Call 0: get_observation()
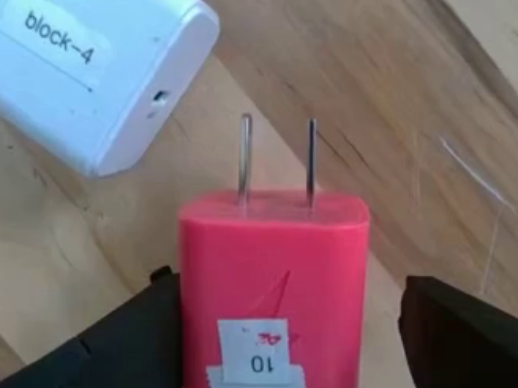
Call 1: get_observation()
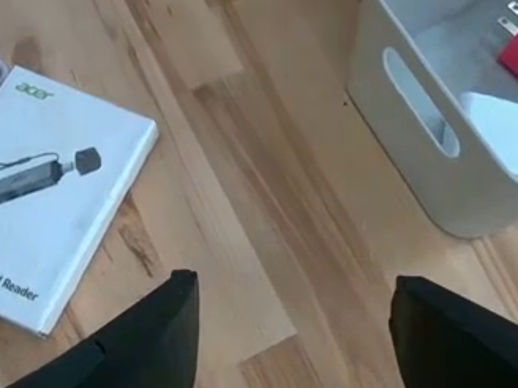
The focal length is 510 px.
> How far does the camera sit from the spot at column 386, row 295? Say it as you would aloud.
twenty-six centimetres
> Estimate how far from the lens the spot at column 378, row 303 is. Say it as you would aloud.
twenty-six centimetres
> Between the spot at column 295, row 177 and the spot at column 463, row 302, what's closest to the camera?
the spot at column 463, row 302
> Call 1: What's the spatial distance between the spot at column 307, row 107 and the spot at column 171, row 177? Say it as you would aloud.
nine centimetres
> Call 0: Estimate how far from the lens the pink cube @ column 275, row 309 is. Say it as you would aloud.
nine centimetres
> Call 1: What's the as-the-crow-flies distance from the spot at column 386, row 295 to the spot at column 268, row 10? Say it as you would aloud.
nineteen centimetres
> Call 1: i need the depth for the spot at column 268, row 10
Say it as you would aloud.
thirty-two centimetres
